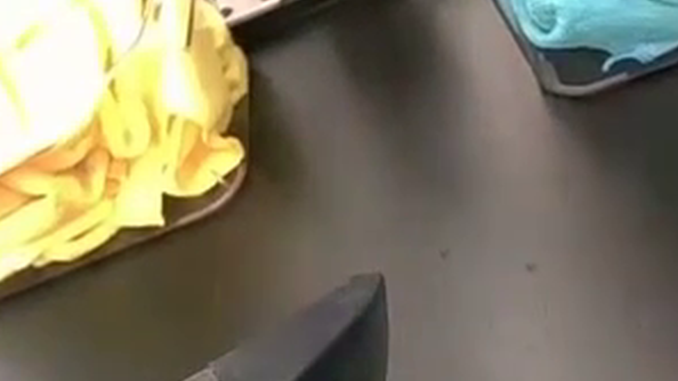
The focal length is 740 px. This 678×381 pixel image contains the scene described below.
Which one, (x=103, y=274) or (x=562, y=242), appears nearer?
(x=562, y=242)

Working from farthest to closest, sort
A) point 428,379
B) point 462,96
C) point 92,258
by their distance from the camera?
point 92,258 > point 462,96 > point 428,379

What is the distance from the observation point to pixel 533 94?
379 mm

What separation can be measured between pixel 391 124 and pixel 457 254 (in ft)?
0.343

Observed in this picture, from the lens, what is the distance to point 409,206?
371 mm

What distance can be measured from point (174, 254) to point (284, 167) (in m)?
0.075

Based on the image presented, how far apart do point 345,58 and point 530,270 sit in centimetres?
21.3

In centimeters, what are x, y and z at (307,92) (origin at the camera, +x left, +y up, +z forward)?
(1.7, 6.0, 46.9)

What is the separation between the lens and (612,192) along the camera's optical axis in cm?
31.7

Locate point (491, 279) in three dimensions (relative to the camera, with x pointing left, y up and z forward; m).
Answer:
(-0.067, -0.039, 0.321)

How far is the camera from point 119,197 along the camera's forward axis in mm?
431

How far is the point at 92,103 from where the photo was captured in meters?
0.394

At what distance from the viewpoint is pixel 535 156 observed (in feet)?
1.155

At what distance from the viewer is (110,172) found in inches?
16.80

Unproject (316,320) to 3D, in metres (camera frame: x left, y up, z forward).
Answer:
(0.002, -0.015, 0.090)

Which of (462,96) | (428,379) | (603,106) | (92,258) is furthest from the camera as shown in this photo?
(92,258)

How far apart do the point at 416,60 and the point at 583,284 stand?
192 mm

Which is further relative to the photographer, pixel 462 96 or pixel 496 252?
pixel 462 96

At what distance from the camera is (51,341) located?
0.432 meters

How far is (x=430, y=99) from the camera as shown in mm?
412

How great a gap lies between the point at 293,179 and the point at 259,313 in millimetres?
83

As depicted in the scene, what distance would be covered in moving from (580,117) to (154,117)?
0.223 m

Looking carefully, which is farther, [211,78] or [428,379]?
[211,78]
